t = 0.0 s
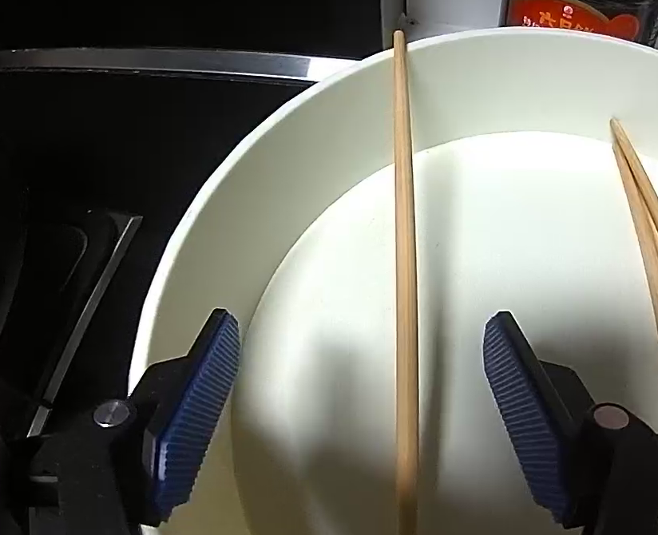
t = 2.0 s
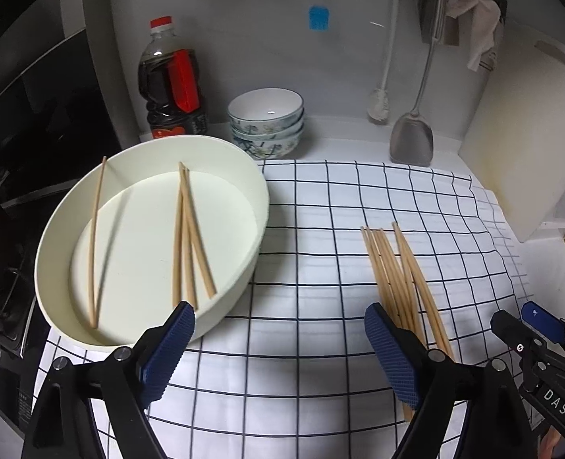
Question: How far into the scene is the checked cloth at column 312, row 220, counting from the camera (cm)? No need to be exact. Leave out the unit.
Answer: 31

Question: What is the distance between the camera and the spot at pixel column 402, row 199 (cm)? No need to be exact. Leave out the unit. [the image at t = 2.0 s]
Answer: 34

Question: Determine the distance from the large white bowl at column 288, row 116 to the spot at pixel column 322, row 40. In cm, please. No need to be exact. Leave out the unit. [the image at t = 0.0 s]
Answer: 15

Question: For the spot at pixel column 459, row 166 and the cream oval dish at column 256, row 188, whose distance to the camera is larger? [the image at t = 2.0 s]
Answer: spot at pixel column 459, row 166

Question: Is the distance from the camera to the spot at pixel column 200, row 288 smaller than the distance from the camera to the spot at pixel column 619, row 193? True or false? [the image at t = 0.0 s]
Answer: True.

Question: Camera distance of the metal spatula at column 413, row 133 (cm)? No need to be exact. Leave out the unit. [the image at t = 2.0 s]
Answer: 35

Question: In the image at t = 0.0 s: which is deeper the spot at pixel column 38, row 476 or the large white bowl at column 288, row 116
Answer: large white bowl at column 288, row 116

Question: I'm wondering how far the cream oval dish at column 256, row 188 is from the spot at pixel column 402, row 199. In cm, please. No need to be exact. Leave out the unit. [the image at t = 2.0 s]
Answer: 23

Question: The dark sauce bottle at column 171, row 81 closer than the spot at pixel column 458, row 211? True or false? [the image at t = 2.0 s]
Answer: True.

